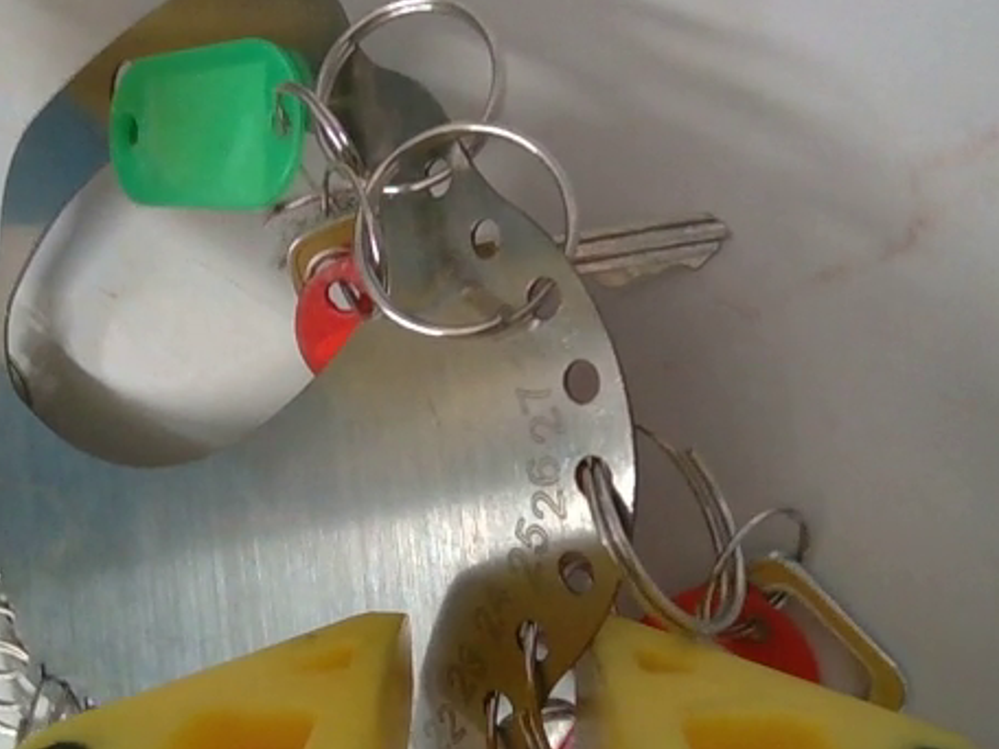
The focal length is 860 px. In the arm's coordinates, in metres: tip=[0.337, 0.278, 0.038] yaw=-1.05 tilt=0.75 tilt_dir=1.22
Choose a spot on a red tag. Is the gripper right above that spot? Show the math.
Red tag: pixel (334, 320)
Going straight down, the gripper lands at: (534, 636)
Gap right in the image ≈ -0.037 m
Gap up in the image ≈ 0.040 m
Image right, in the arm's axes = (cos(yaw), sin(yaw)) = (cos(-1.05), sin(-1.05)) = (0.498, -0.867)
Image up, in the arm's axes = (-sin(yaw), cos(yaw)) = (0.867, 0.498)
Move = gap right * image right + gap up * image up = -0.037 * (0.498, -0.867) + 0.040 * (0.867, 0.498) = (0.016, 0.052) m
Goal = tip + move = (0.337, 0.278) + (0.016, 0.052) = (0.353, 0.330) m
Distance to move = sqrt(0.016^2 + 0.052^2) = 0.054 m
Lined up (within 0.02 m)? 0.054 >= 0.02, so no
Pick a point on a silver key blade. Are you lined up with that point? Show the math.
Silver key blade: pixel (653, 250)
Going straight down, the gripper lands at: (534, 636)
Gap right in the image ≈ 0.010 m
Gap up in the image ≈ 0.047 m
Image right, in the arm's axes = (cos(yaw), sin(yaw)) = (cos(-1.05), sin(-1.05)) = (0.498, -0.867)
Image up, in the arm's axes = (-sin(yaw), cos(yaw)) = (0.867, 0.498)
Move = gap right * image right + gap up * image up = 0.010 * (0.498, -0.867) + 0.047 * (0.867, 0.498) = (0.046, 0.015) m
Goal = tip + move = (0.337, 0.278) + (0.046, 0.015) = (0.383, 0.293) m
Distance to move = sqrt(0.046^2 + 0.015^2) = 0.048 m
Lined up (within 0.02 m)? 0.048 >= 0.02, so no
